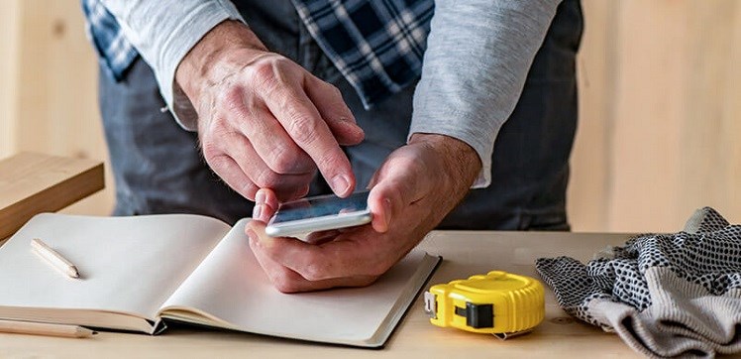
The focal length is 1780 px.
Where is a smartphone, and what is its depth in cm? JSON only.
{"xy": [319, 214], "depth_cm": 118.9}
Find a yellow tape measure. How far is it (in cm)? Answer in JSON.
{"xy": [487, 303], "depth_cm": 114.9}
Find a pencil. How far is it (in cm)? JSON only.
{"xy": [54, 258], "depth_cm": 127.0}
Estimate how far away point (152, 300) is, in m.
1.208
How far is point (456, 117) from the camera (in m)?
1.344
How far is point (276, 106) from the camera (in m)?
1.250
